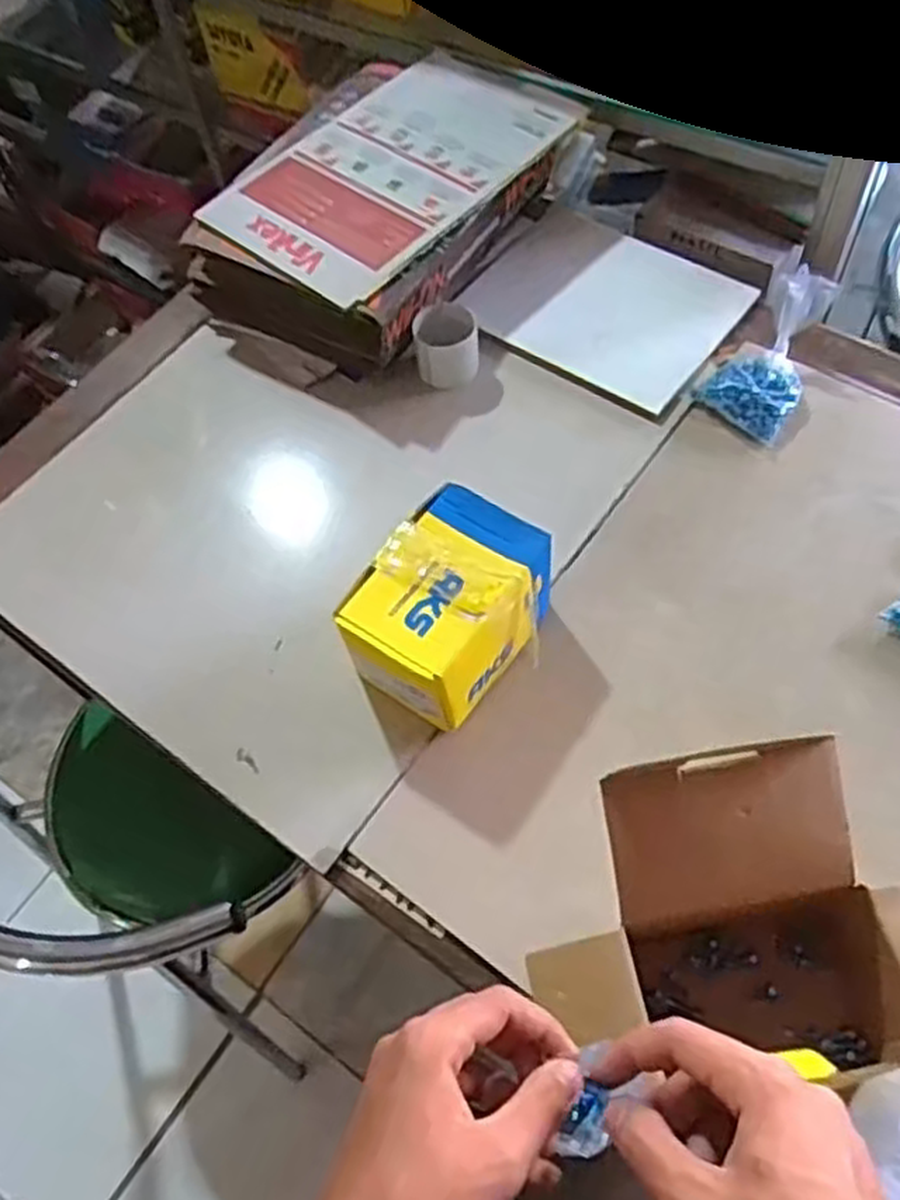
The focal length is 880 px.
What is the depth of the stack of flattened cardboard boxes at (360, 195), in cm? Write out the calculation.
Opposite edges: (497, 76), (255, 328)
Real span ≈ 36.5 cm
Apparent span = √((497 - 255)² + (328 - 76)²) = 349 px
Distance from the camera = focal length × real span / apparent span = 880 × 36.5 / 349 = 92.0 cm
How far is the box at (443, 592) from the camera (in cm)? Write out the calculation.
Opposite edges: (514, 515), (384, 695)
Real span ≈ 17.0 cm
Apparent span = √((514 - 384)² + (695 - 515)²) = 222 px
Distance from the camera = focal length × real span / apparent span = 880 × 17.0 / 222 = 67.4 cm
